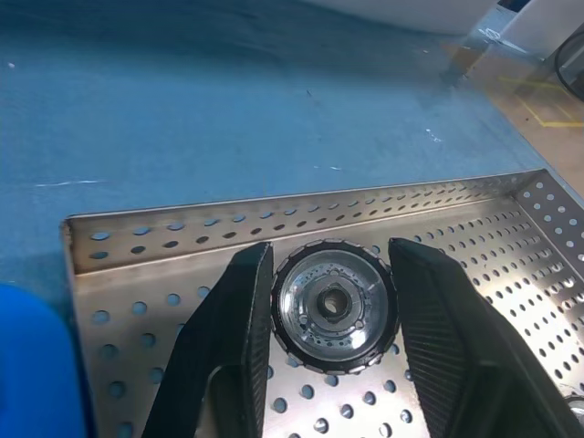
Give me the depth of the spot at [276, 54]. (in centimetres)

32 centimeters

Relative to the camera, is the spot at [200, 71] farther off than the metal roller at [334, 306]? (Y/N)

Y

Tell which is farther away: the spot at [15, 237] or the spot at [215, 60].

the spot at [215, 60]

Estimate the camera's range to the spot at [526, 129]. (in centimetres)

50 centimeters

Seen from the camera, which is farther off, the spot at [156, 369] or the spot at [185, 51]?

the spot at [185, 51]

Straight-line distance, the metal roller at [334, 306] to the spot at [200, 71] (centimetres)?

22 centimeters

